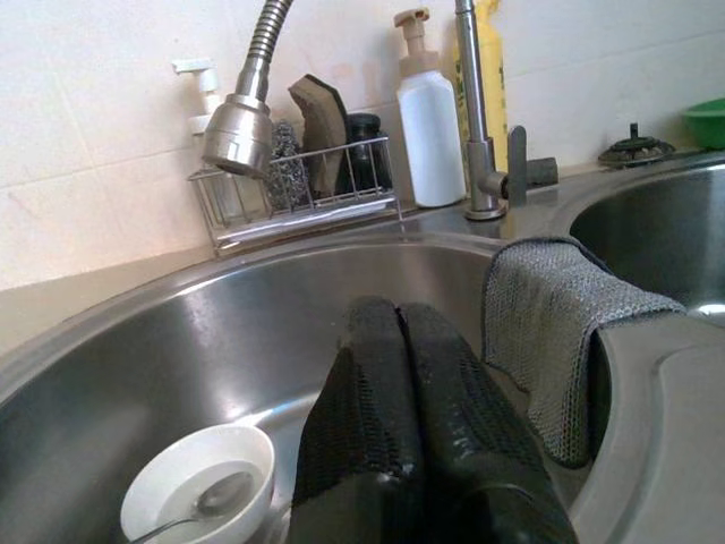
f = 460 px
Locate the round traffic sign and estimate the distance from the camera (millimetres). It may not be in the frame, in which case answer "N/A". N/A
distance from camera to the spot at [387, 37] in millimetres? 484
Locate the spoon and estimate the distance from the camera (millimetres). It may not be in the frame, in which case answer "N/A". [224, 494], 373 millimetres
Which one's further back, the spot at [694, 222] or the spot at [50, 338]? spot at [694, 222]
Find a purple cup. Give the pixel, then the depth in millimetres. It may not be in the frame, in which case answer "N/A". N/A
